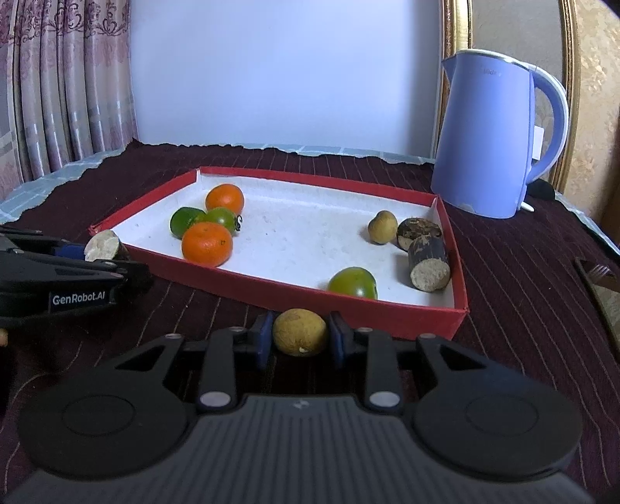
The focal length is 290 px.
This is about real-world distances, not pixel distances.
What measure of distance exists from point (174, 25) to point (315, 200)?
106.4 centimetres

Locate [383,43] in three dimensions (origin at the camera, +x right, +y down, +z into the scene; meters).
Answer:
(0.242, -0.585, 0.658)

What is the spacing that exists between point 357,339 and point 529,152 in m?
0.409

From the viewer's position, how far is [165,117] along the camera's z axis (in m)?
1.030

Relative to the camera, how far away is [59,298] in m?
0.089

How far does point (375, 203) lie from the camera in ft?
1.071

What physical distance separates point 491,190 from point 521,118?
0.389 feet

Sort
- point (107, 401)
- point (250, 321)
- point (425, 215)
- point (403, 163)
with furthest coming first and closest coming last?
point (403, 163), point (425, 215), point (250, 321), point (107, 401)

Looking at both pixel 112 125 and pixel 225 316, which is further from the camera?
pixel 112 125

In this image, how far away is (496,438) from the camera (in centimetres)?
3.7

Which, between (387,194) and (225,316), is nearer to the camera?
(225,316)

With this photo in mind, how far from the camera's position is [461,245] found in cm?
27.5

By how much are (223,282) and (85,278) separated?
103 mm

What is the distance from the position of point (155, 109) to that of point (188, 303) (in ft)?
3.804

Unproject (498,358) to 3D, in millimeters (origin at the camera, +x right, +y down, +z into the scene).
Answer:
(135, 77, 151)

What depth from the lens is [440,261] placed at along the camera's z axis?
196 mm

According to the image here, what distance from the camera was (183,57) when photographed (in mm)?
871

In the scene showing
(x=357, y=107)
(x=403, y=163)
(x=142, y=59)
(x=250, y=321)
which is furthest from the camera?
(x=142, y=59)

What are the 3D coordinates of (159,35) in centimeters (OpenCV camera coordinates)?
(-57.5, -86.0, 84.4)

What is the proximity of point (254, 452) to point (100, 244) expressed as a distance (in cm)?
19.2

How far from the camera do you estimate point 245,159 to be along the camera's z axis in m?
0.532

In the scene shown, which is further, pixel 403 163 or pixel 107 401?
pixel 403 163

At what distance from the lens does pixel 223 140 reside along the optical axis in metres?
0.999
